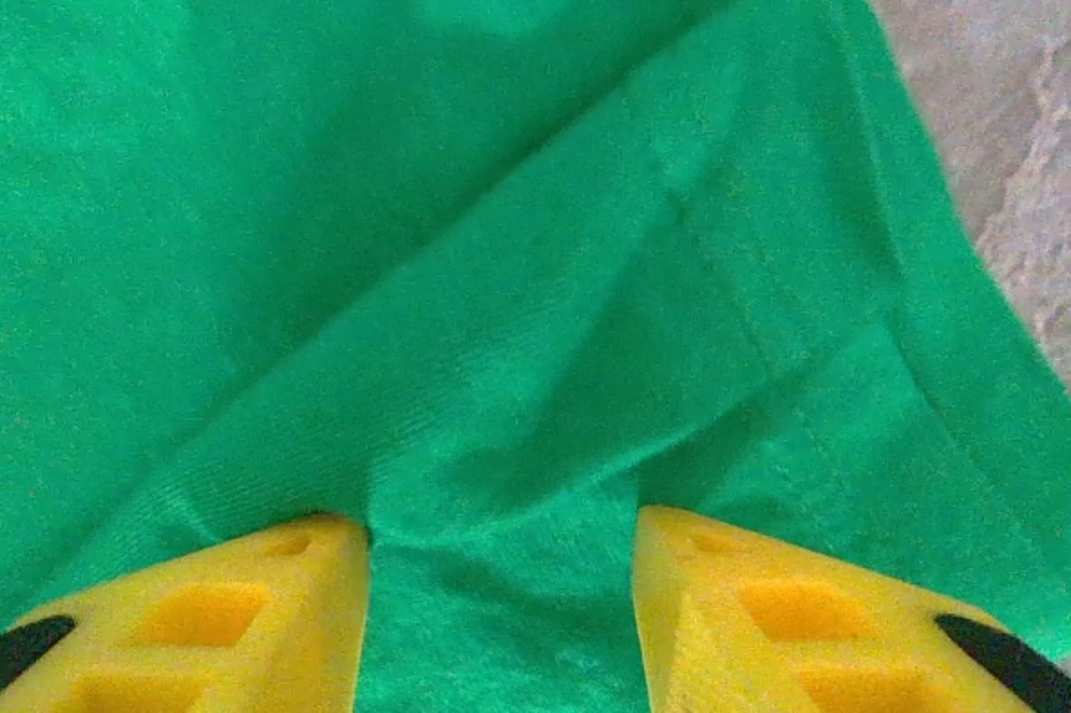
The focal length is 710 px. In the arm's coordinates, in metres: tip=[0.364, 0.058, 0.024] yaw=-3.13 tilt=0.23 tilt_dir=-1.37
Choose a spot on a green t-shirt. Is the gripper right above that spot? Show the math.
Green t-shirt: at (366, 207)
Where the gripper would land: (502, 536)
Error right in the image ~ -0.018 m
Error up in the image ~ 0.043 m
Image right, in the arm's axes = (cos(yaw), sin(yaw)) = (cos(-3.13), sin(-3.13)) = (-1.000, -0.012)
Image up, in the arm's axes = (-sin(yaw), cos(yaw)) = (0.012, -1.000)
Move = error right * image right + error up * image up = -0.018 * (-1.000, -0.012) + 0.043 * (0.012, -1.000) = (0.019, -0.043) m
Goal = tip + move = (0.364, 0.058) + (0.019, -0.043) = (0.383, 0.015) m
Length of the move = sqrt(0.019**2 + (-0.043)**2) = 0.047 m
Lined up (within 0.02 m)? 0.047 >= 0.02, so no
